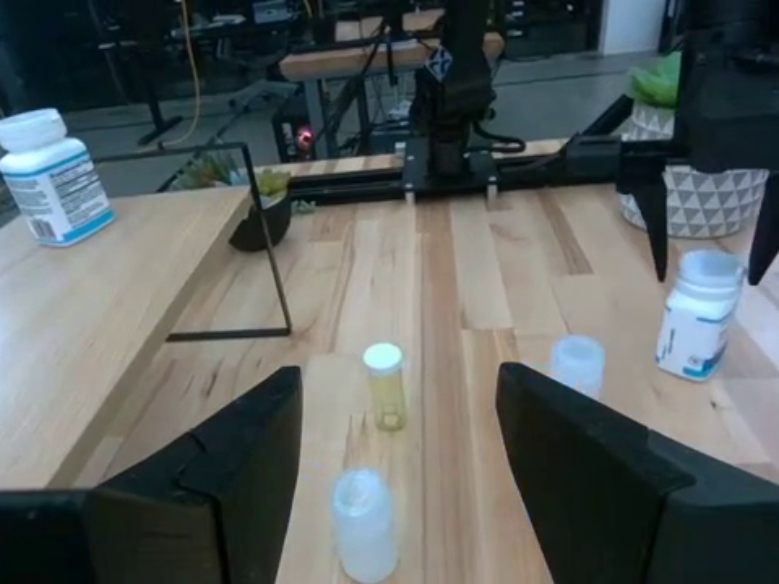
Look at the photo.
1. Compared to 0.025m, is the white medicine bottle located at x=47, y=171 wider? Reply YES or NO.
YES.
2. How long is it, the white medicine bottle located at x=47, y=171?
0.087m.
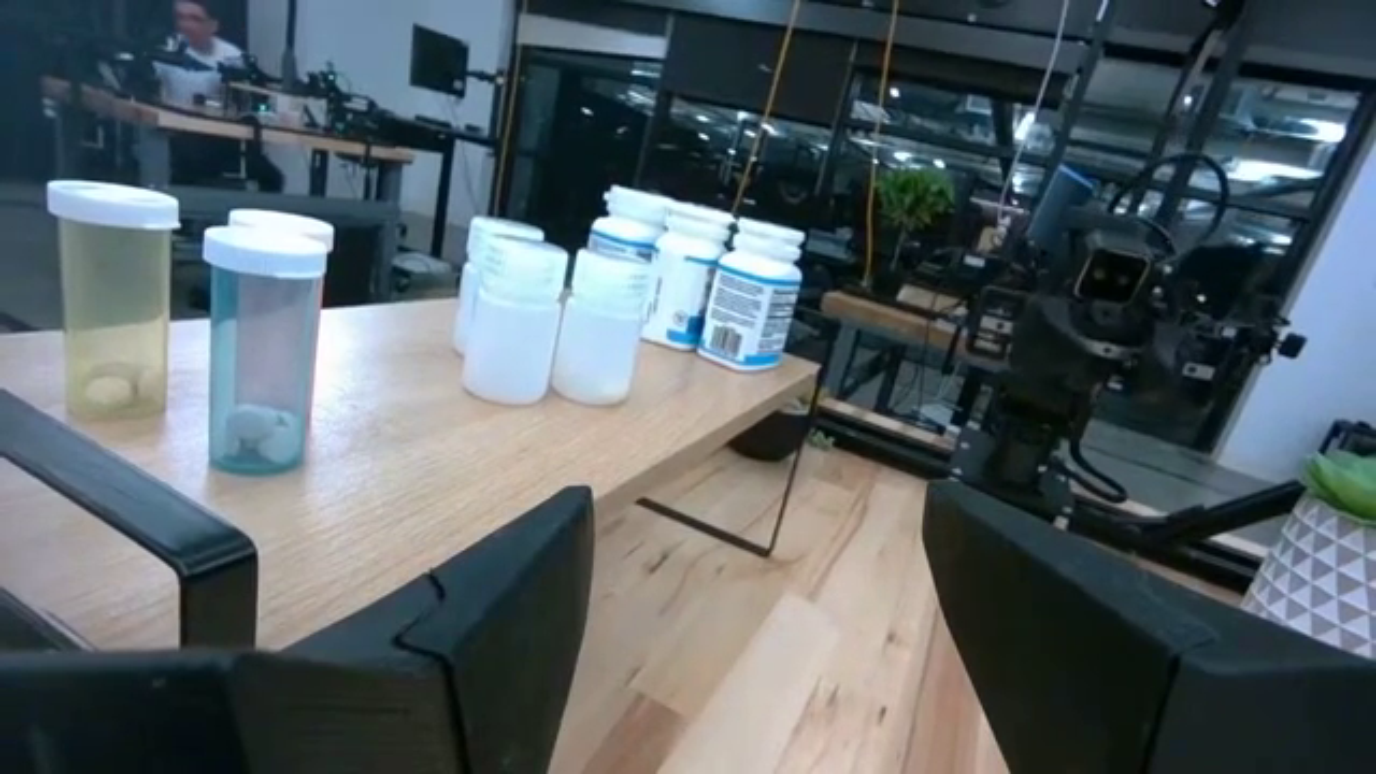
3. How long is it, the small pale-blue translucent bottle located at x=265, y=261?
0.064m.
